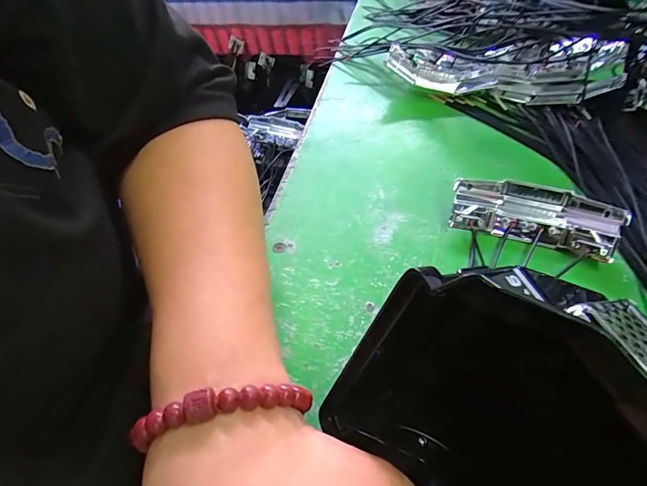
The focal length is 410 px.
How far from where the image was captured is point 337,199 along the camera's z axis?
12.48 inches

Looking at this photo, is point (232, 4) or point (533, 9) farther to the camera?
point (232, 4)

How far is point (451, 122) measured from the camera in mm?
360

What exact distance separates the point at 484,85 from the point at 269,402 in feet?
1.104

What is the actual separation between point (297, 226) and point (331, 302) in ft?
0.230

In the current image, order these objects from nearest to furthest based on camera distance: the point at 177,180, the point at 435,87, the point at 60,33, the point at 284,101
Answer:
1. the point at 60,33
2. the point at 177,180
3. the point at 435,87
4. the point at 284,101

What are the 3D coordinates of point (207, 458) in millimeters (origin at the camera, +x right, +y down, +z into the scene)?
(-38, 70, 134)

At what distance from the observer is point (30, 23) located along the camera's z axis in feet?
0.489

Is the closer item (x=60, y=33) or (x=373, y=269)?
(x=60, y=33)

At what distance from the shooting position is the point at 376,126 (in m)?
0.369

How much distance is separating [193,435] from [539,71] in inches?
14.39

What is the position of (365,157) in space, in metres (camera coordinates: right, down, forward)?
(0.035, -0.072, 0.347)

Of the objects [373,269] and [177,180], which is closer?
[177,180]

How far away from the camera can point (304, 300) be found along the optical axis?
0.858 feet

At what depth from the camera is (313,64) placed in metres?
0.843

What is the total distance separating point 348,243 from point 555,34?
0.760ft

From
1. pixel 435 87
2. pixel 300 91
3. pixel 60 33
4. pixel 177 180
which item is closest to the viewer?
pixel 60 33

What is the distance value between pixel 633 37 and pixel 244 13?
77.3 centimetres

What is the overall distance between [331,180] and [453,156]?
10.1 cm

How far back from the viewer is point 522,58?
1.123 ft

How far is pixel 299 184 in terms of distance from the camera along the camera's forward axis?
0.331m

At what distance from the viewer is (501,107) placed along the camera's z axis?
1.189 feet

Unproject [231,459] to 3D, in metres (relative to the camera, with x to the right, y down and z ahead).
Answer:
(-0.030, 0.071, 0.135)
